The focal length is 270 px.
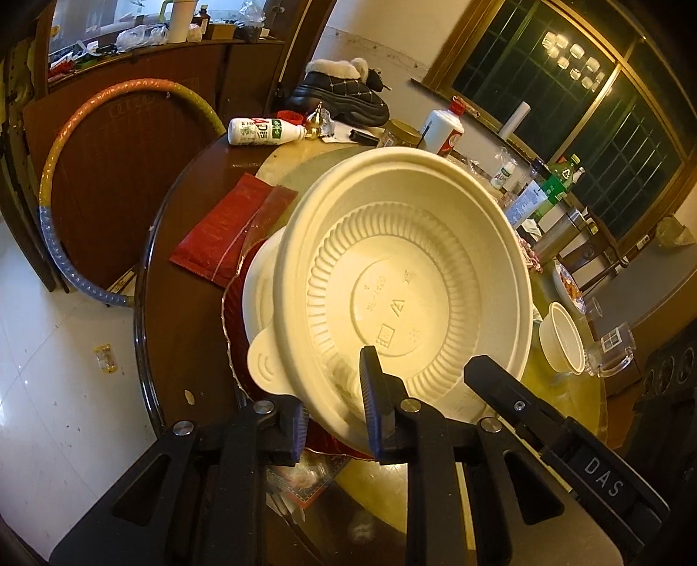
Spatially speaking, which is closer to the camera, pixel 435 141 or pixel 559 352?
pixel 559 352

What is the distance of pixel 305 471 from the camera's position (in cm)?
16.7

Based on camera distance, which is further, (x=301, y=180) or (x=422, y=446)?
(x=301, y=180)

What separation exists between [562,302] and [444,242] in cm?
68.6

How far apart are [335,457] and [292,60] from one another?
5.884 ft

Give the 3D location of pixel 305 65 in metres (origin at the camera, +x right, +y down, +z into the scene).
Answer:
(-0.189, -1.373, 1.260)

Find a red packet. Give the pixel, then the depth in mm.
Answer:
[227, 231], 282 mm

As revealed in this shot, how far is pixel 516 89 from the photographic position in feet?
3.502

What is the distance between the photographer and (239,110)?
1.142 meters

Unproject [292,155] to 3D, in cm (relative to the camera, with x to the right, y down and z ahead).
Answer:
(-7.8, -23.7, 44.5)

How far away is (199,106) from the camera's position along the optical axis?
0.802 metres

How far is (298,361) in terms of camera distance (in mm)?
86

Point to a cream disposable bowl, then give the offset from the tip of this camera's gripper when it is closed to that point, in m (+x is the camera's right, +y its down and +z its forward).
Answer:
(405, 288), offset (0.040, -0.033, 0.018)

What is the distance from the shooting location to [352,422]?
0.090 meters

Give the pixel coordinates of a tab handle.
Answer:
(268,364)

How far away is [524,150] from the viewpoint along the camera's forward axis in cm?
123.9

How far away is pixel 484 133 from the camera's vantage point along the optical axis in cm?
127.2

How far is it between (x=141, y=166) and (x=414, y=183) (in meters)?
1.099

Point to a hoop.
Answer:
[45, 183]

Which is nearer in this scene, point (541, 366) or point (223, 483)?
point (223, 483)

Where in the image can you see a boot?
(344, 92)

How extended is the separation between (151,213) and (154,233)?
0.939 metres
